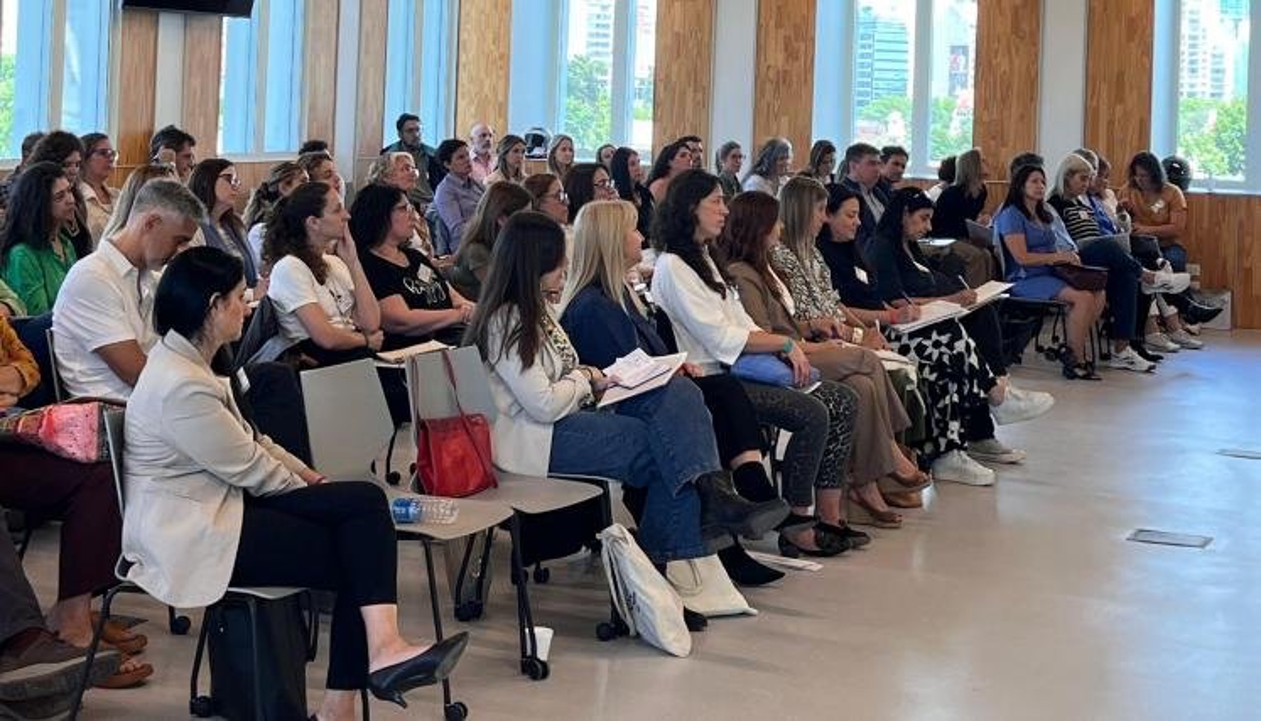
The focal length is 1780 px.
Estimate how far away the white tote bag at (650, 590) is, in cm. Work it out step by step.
Endpoints: (597, 535), (689, 654)
Real span ≈ 39.8 cm
Apparent span = √((689 − 597)² + (654 − 535)²) = 150 px
Depth = focal length × real span / apparent span = 1780 × 39.8 / 150 = 472.3 cm
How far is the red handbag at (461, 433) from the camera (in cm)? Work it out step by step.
Endpoints: (443, 349), (464, 497)
Real span ≈ 39.4 cm
Apparent span = √((464 − 443)² + (497 − 349)²) = 149 px
Depth = focal length × real span / apparent span = 1780 × 39.4 / 149 = 470.7 cm
